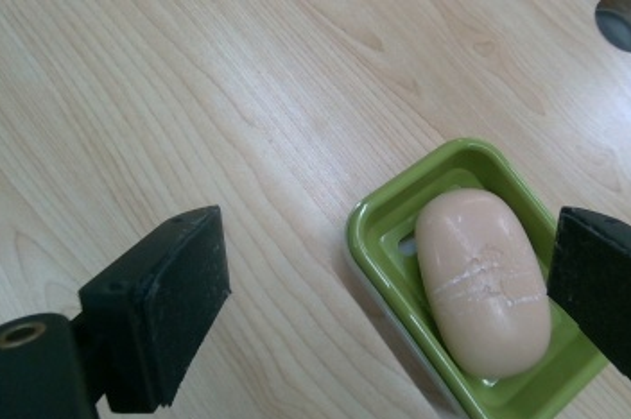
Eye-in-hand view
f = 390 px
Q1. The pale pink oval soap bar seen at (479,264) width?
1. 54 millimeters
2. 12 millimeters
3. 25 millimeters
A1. 1

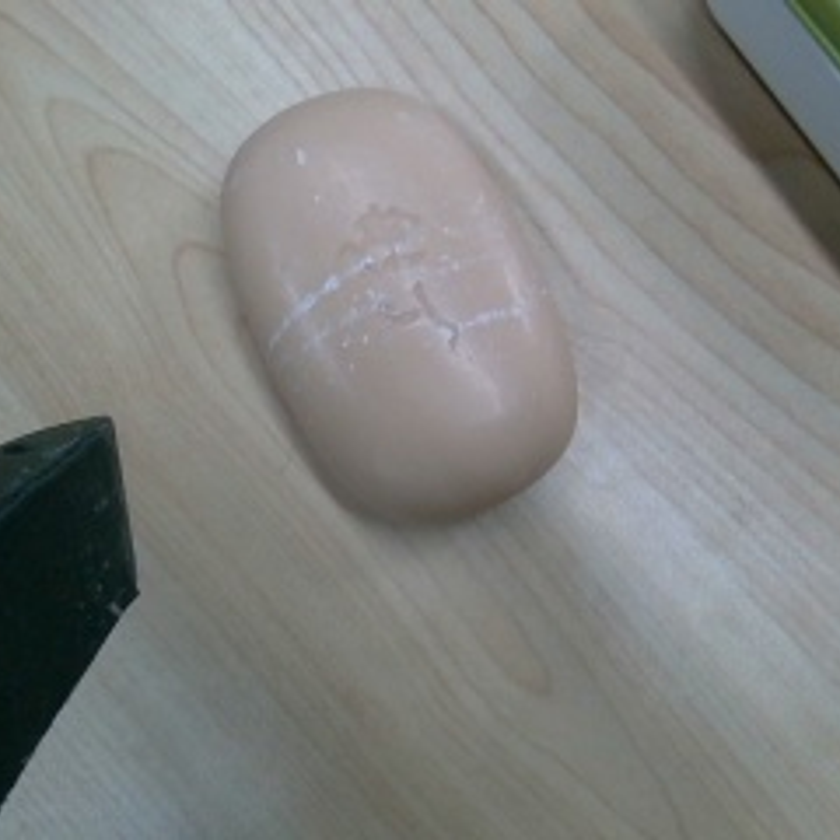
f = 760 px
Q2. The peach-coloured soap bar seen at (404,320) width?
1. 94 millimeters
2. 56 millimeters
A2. 2

